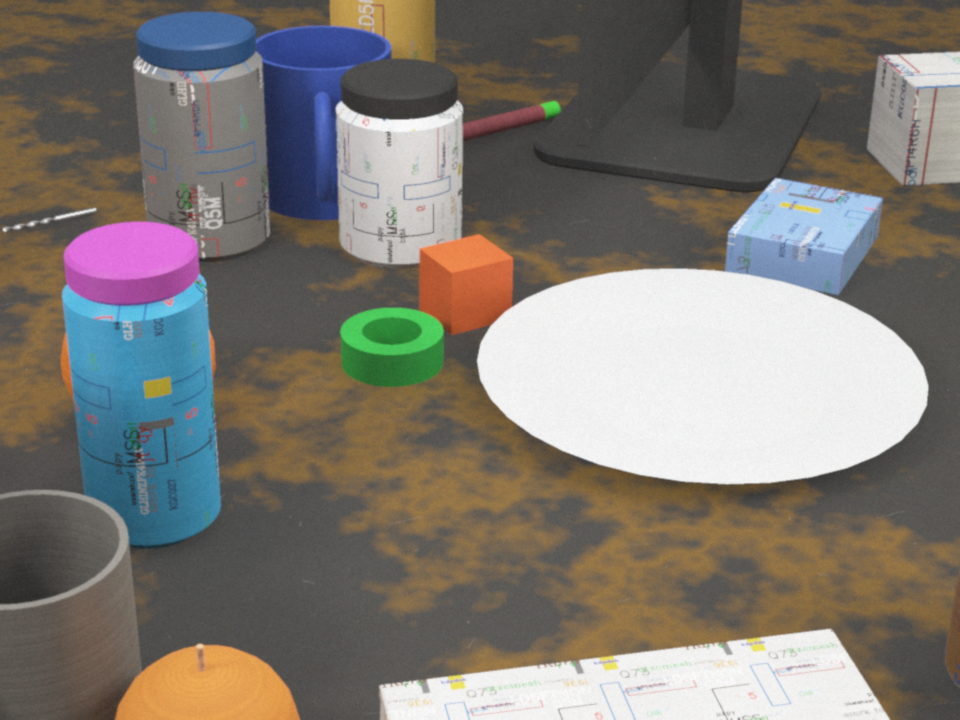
How far is the box near column 804, row 235 from me, looking through this camera in meters? Return JSON.

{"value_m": 1.015}

For my depth test, please say which of the jar near column 398, row 160 and the surface at column 583, row 672 is the farther object. Return JSON.

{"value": "jar near column 398, row 160"}

What is the depth value of the surface at column 207, row 176 in meters? Return JSON.

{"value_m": 1.004}

Along the viewing direction, how far away is the surface at column 201, row 467 in meters? Return JSON.

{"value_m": 0.761}

how far behind the surface at column 598, row 712, depth-wise, is the surface at column 423, row 110 in meters? Return JSON.

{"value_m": 0.372}

quick q: the surface at column 261, row 707 under 0.3 m from the cam? Return JSON.

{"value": false}

How far is the jar near column 398, row 160 to the box near column 804, row 235 in meters? Return JSON.

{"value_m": 0.242}

what depth is the surface at column 195, row 689 at
I need it in meters. Return JSON.

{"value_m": 0.592}

